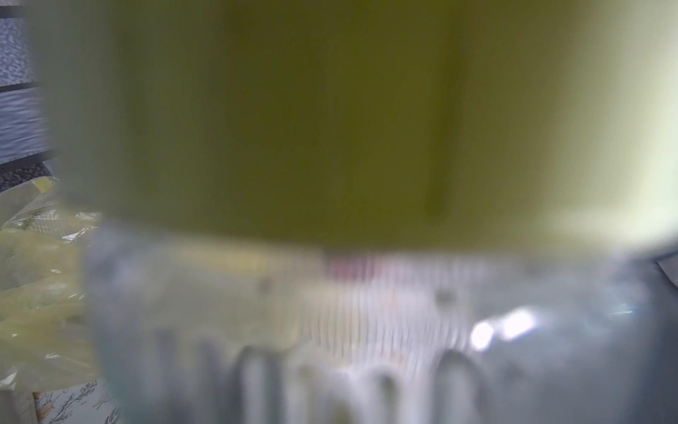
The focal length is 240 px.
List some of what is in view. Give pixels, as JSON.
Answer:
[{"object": "jar", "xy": [331, 331]}]

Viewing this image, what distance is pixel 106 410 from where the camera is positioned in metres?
0.313

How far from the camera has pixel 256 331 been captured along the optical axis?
90mm

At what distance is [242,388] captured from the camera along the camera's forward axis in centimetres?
6.8

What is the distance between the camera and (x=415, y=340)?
0.300 ft

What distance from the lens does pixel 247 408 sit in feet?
0.230

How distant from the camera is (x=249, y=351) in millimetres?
88

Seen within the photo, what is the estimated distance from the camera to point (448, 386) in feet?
0.225
